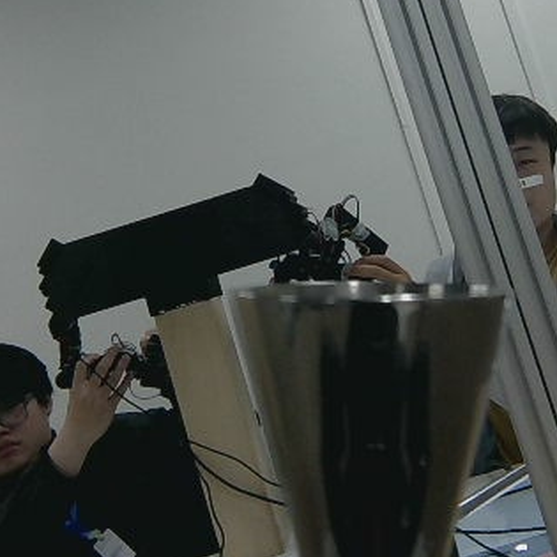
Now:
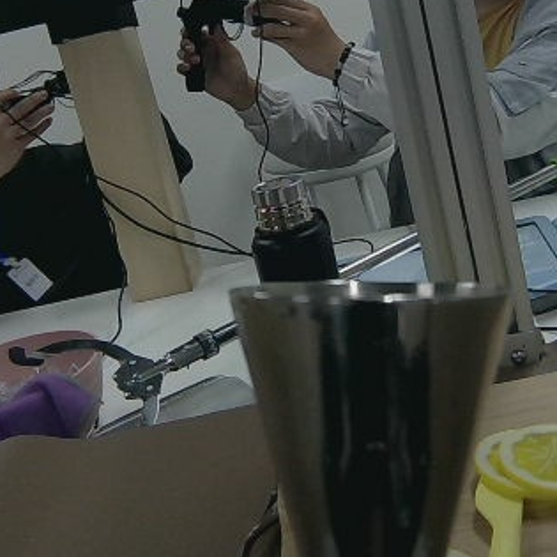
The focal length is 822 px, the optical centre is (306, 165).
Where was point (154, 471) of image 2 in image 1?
out of view
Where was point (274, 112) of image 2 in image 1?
hidden
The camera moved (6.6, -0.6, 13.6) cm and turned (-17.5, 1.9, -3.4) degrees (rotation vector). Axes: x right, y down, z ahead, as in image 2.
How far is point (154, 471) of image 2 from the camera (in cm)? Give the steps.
Same point in image 1: out of view, so can't triangulate
Estimated depth: about 53.5 cm
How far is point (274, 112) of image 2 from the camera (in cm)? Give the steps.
Same point in image 1: hidden, so can't triangulate
Estimated depth: about 132.2 cm
